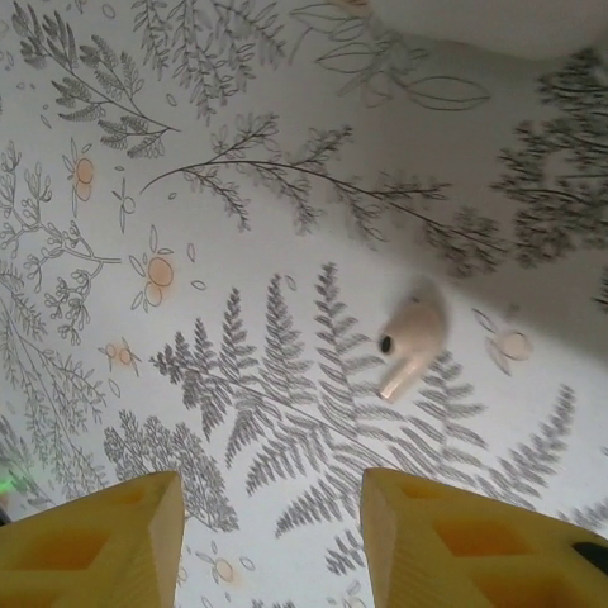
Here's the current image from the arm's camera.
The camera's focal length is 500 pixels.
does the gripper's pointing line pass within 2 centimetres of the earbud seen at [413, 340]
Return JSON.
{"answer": false}
